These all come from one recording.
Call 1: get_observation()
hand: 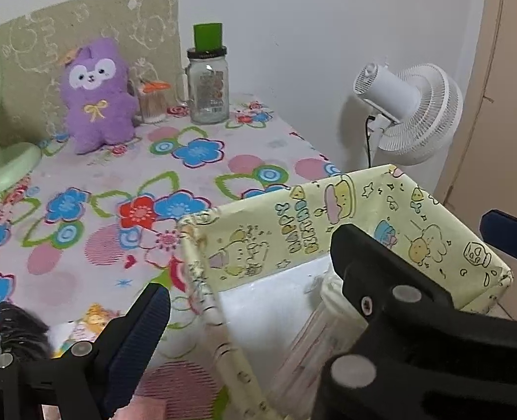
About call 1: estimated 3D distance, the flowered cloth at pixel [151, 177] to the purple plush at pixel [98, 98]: 19.5 centimeters
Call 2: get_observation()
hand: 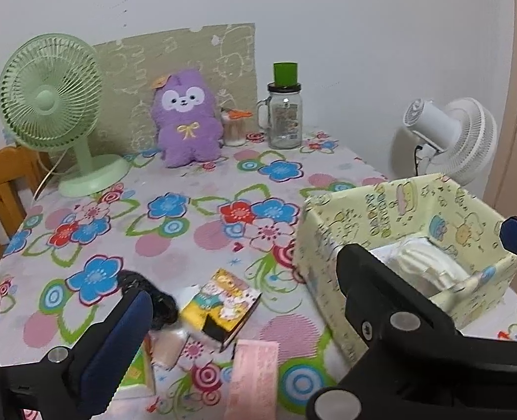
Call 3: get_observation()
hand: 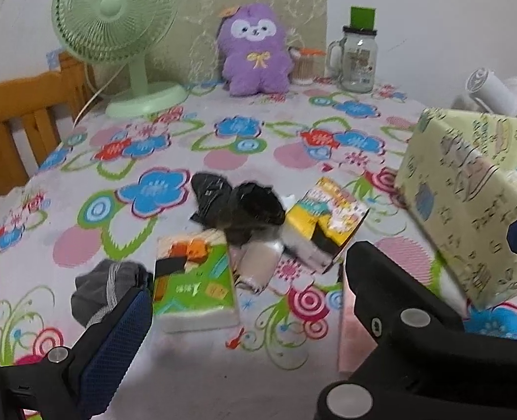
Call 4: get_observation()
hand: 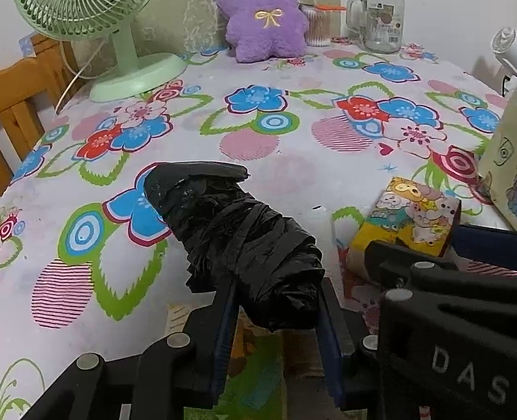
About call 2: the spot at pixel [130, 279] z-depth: 28.5 centimeters
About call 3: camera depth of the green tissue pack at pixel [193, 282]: 18.8 centimeters
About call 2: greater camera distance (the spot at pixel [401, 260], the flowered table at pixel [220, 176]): the flowered table at pixel [220, 176]
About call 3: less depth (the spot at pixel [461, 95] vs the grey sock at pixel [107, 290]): the grey sock at pixel [107, 290]
